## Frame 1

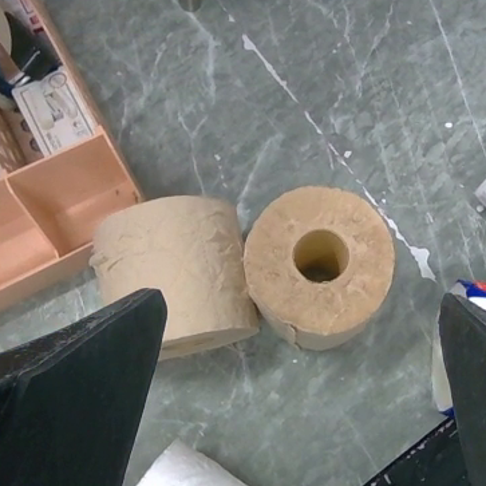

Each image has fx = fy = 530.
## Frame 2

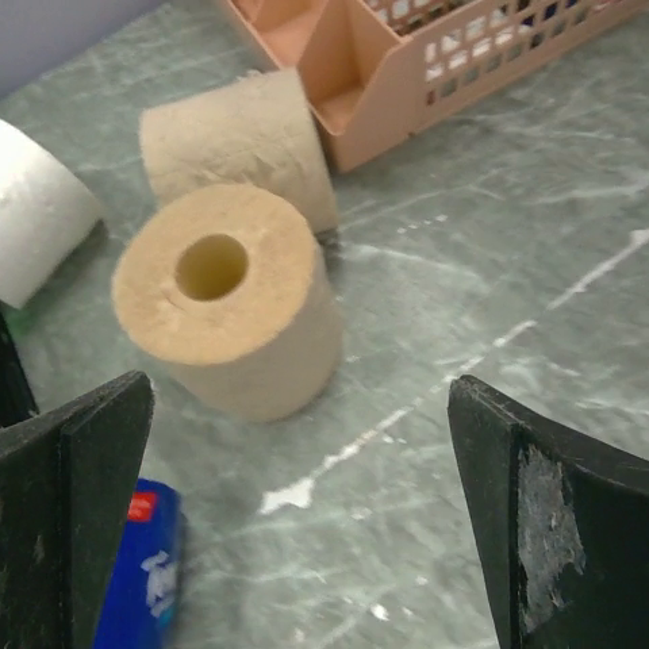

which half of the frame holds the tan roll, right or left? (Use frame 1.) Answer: right
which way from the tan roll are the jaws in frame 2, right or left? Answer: right
